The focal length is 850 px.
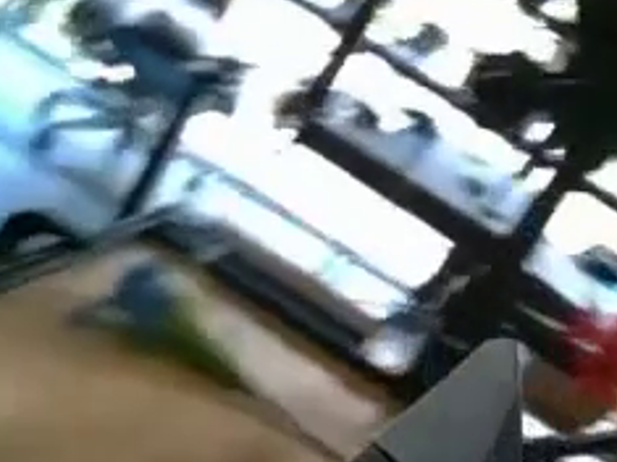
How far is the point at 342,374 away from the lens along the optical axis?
0.973 meters

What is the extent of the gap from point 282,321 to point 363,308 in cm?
16.7

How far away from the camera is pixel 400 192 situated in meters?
1.326

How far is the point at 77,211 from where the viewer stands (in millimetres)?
3052

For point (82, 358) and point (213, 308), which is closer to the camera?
point (82, 358)

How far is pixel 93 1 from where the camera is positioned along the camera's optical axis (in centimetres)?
227.5

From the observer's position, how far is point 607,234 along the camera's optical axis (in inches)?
139.18

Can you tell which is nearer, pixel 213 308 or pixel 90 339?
pixel 90 339

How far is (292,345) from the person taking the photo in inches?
38.33

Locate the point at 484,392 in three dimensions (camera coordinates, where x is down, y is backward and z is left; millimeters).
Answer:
(17, -86, -18)

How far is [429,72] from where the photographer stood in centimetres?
343.2

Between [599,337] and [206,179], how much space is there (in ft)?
9.889

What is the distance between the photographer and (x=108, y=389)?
29.46 inches

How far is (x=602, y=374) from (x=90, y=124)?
332.4 centimetres

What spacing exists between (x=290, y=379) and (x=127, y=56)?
2.751 meters

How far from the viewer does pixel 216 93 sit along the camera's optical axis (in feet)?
8.461

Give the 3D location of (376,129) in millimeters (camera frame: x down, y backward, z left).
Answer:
(-175, -1483, -123)

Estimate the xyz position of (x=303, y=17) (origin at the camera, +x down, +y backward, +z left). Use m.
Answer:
(-0.917, -3.734, 0.005)

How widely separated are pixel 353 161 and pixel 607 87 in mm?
822

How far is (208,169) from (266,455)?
9.083ft
